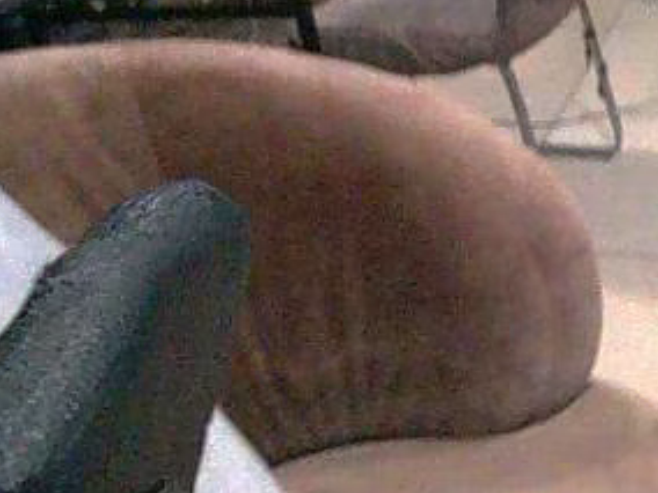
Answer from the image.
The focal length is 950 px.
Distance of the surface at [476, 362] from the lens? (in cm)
76.1 cm.
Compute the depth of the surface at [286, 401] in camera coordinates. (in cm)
78.9 cm.
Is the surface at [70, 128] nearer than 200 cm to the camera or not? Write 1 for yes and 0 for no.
1
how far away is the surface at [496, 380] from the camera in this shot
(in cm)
76.8 cm.
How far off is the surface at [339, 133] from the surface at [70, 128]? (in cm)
20.3 cm.
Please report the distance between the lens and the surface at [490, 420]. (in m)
0.785 m.
